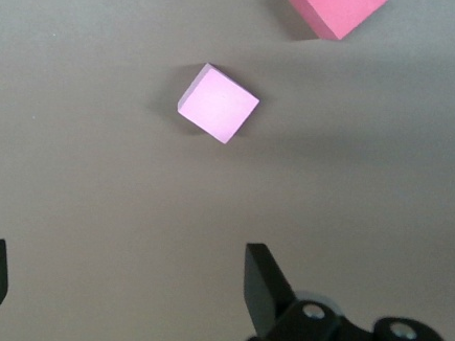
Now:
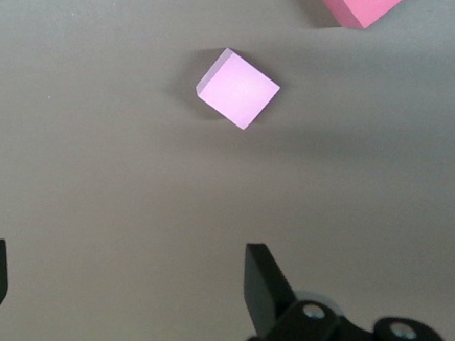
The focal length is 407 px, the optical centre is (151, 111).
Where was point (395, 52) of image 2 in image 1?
[374, 62]
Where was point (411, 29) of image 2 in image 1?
[388, 39]
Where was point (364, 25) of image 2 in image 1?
[339, 36]
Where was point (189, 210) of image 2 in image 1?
[177, 226]
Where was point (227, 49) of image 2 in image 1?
[207, 64]
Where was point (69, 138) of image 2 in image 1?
[55, 157]
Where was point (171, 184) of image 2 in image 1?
[157, 200]
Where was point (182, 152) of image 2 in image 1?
[167, 167]
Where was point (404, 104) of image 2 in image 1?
[385, 112]
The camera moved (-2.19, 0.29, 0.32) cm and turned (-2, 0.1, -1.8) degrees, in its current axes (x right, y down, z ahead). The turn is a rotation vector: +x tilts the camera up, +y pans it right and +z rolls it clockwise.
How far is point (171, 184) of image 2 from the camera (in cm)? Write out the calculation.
Same point in image 1: (157, 200)
Lens distortion: small
With the camera's turn undone = (157, 200) rotated by (2, -0.1, 1.8) degrees = (154, 185)
Shift in x = 154 − 171 = -17 px
Pixels from centre = 154 − 151 = 3 px
Depth = (focal length × move right − pixels from centre × move ahead) ÷ shift = (407 × (-2.19) − 3 × 0.32) ÷ (-17) = (-891.33 − 0.96) ÷ (-17) = -892.29 ÷ (-17) = 52.5 cm
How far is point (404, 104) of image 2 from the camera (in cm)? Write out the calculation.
Same point in image 1: (385, 112)
Lens distortion: small
With the camera's turn undone = (385, 112) rotated by (2, -0.1, 1.8) degrees = (384, 105)
Shift in x = 384 − 404 = -20 px
Pixels from centre = 384 − 151 = 233 px
Depth = (focal length × move right − pixels from centre × move ahead) ÷ shift = (407 × (-2.19) − 233 × 0.32) ÷ (-20) = (-891.33 − 74.56) ÷ (-20) = -965.89 ÷ (-20) = 48.3 cm
